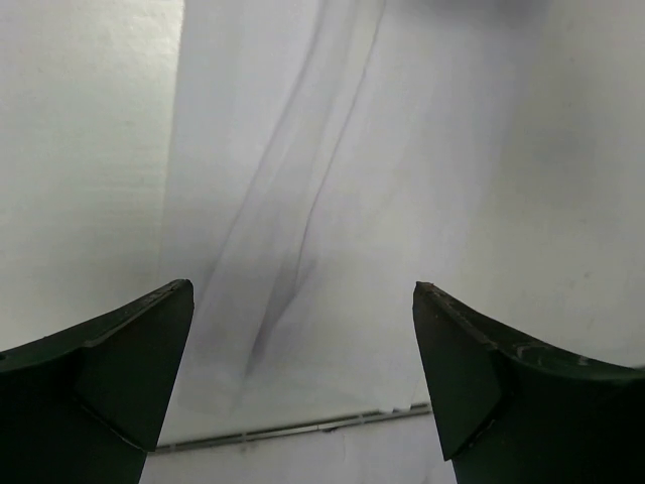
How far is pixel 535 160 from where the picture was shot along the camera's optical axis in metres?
0.296

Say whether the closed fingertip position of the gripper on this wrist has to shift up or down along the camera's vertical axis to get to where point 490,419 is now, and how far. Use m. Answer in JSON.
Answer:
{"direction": "down", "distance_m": 0.020}

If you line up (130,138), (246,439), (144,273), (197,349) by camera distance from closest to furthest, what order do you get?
(130,138) < (144,273) < (197,349) < (246,439)

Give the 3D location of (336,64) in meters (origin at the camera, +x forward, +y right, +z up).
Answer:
(0.242, 0.013, 0.111)

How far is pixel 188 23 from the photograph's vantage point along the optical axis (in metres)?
0.217

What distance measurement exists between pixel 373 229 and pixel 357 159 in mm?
50

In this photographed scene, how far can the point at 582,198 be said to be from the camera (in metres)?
0.317

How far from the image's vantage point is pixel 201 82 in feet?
0.743

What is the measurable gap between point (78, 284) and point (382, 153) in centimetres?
21.1

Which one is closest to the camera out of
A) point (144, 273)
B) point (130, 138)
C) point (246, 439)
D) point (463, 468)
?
point (463, 468)

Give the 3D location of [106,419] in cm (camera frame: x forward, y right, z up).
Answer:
(9.0, -4.8, -4.0)

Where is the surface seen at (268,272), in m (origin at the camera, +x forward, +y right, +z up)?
(0.270, -0.032, -0.018)

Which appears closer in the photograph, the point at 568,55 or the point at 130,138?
the point at 130,138

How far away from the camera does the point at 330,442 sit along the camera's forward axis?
0.325 m

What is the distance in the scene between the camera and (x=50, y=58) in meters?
0.206

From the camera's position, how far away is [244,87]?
0.233 metres

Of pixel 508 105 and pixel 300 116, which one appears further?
pixel 508 105

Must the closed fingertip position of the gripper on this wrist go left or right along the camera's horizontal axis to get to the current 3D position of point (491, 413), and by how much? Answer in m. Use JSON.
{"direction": "right", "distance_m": 0.042}

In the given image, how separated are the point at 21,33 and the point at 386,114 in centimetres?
20.6

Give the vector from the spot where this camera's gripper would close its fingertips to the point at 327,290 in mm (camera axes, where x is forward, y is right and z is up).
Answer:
(136, 14, -16)

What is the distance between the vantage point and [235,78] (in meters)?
0.230

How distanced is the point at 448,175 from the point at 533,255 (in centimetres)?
10.9

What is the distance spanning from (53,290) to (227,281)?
104 mm

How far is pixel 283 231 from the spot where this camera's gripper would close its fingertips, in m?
0.119

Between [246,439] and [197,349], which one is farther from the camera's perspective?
[246,439]

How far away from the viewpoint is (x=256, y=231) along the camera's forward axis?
0.853 feet

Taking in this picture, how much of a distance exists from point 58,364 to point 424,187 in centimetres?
25.0
